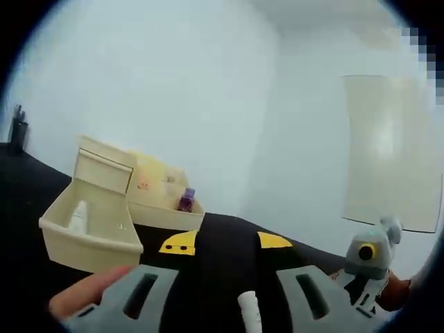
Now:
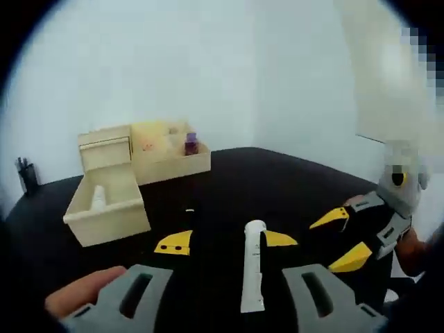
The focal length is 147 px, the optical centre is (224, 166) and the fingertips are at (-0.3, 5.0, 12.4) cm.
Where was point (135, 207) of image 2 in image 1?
[121, 251]
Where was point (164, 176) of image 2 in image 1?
[151, 223]
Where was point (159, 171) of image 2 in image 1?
[149, 216]
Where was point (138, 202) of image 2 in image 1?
[129, 247]
